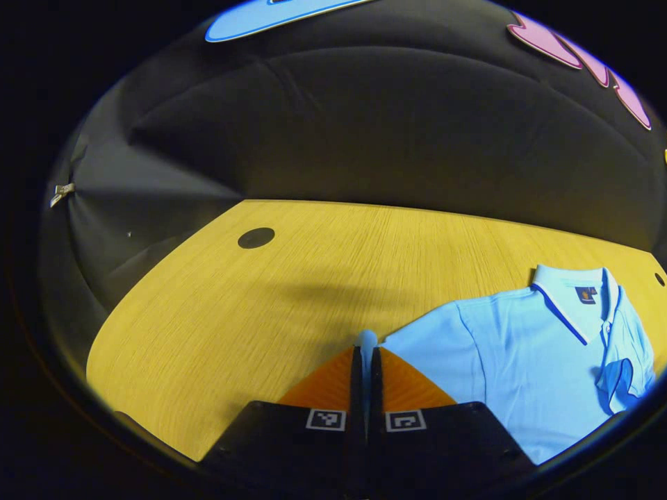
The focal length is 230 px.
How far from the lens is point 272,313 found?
0.179 m

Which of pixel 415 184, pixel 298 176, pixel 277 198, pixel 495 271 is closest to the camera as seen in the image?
pixel 495 271

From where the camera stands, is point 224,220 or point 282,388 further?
point 224,220

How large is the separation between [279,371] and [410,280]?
145 millimetres

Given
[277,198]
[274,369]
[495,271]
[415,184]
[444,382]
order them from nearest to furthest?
[444,382] → [274,369] → [495,271] → [415,184] → [277,198]

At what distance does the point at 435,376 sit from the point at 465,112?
0.933 feet

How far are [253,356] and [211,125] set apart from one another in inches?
13.72

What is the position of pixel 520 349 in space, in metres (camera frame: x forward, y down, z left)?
(0.113, 0.092, -0.146)

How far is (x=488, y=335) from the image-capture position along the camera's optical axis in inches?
5.29

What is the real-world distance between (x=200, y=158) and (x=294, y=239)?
0.854 feet

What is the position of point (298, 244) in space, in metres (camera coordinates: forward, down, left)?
(0.256, -0.007, 0.041)

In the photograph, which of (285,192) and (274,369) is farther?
(285,192)

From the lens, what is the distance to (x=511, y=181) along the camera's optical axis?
0.208 m

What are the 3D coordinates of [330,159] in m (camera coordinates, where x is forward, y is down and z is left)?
(0.274, -0.137, 0.008)

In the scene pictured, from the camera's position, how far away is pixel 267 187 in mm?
349

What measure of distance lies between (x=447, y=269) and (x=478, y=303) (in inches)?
2.03

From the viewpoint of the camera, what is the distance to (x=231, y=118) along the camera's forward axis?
0.789ft

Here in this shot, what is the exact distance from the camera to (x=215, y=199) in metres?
0.379

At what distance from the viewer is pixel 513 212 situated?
244mm

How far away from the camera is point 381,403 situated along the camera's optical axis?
0.235 ft

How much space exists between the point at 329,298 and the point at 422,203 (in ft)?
0.687

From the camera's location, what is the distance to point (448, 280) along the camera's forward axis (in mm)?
190
